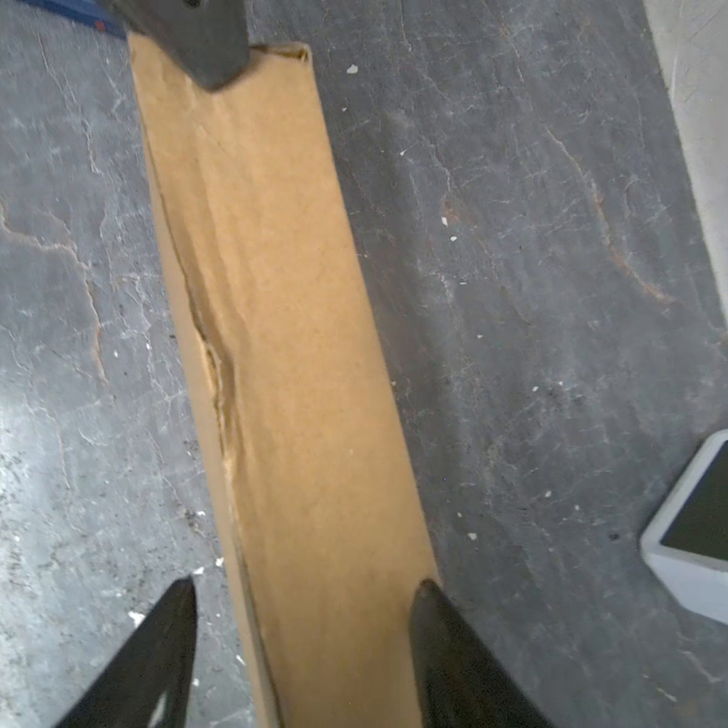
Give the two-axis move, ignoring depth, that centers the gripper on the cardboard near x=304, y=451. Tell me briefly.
About 0.0 inches right and 1.1 inches up.
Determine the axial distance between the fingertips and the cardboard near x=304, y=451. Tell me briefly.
I'd say 0.6 inches.
